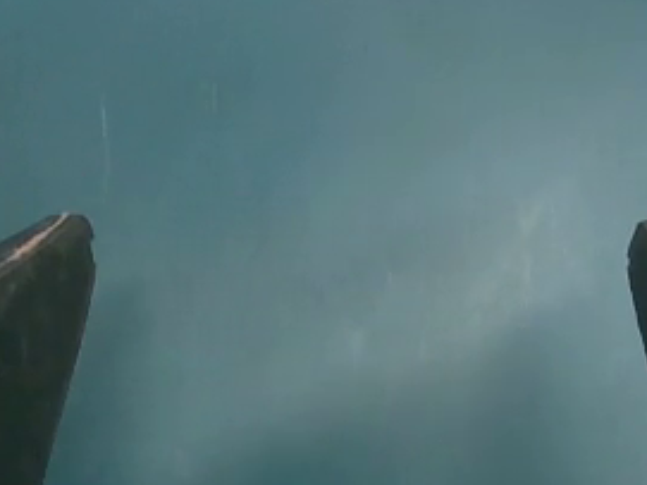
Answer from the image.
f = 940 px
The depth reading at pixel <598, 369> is 0.193m.
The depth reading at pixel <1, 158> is 0.204m.
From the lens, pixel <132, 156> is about 0.203m away.
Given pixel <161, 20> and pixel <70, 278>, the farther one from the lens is pixel <161, 20>.
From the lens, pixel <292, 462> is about 0.191m away.
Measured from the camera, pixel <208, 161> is 0.203m away.
